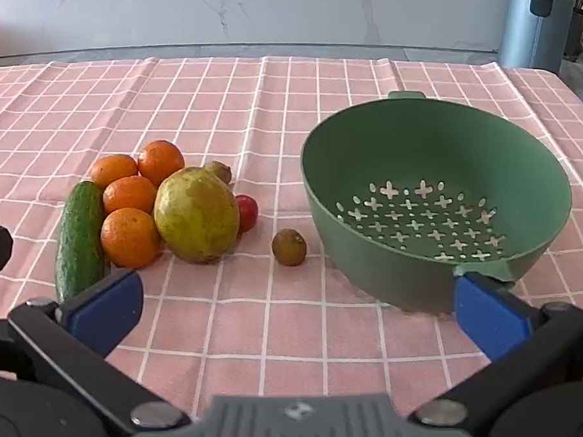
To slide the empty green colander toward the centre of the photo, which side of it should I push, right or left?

right

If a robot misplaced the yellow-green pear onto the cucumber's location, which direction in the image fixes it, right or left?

right

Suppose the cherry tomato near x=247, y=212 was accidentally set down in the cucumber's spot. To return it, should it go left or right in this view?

right

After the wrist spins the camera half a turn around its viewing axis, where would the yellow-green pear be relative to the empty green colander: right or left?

right

